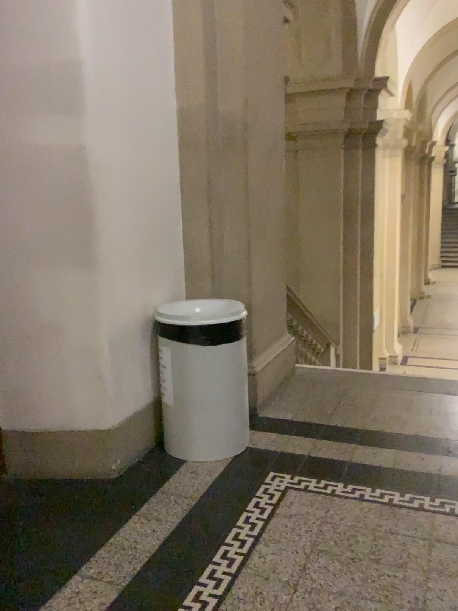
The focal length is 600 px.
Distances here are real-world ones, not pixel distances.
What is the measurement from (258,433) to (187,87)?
1.87 metres

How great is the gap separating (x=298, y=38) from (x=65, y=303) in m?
2.54

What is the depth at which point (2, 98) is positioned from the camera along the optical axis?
2512 mm

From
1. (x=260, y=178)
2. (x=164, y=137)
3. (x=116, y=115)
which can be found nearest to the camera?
(x=116, y=115)

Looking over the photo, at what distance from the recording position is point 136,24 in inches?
111

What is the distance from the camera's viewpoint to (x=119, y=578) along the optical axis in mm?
2070

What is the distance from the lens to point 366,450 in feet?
9.80

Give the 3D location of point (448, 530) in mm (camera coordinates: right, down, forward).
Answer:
(826, 844, 2278)

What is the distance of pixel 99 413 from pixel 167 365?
403mm

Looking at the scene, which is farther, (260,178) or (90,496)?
(260,178)

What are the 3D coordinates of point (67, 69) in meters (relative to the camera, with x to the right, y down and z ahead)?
(-0.66, -0.97, 2.46)

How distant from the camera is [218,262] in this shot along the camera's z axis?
3.37 meters

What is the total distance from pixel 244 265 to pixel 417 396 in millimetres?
1348

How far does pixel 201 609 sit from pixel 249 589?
17 cm

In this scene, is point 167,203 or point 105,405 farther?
point 167,203

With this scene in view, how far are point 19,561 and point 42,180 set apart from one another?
1.51 m

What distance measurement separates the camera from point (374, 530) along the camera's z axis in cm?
230

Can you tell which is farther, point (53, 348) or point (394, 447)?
point (394, 447)

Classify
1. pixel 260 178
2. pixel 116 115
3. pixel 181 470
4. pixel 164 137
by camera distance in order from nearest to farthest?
1. pixel 116 115
2. pixel 181 470
3. pixel 164 137
4. pixel 260 178

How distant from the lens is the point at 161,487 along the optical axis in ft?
8.81

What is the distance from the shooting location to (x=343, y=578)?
2.03m

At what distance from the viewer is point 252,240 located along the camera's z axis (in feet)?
11.5

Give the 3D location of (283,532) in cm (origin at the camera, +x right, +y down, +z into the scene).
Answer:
(21, 86, 230)
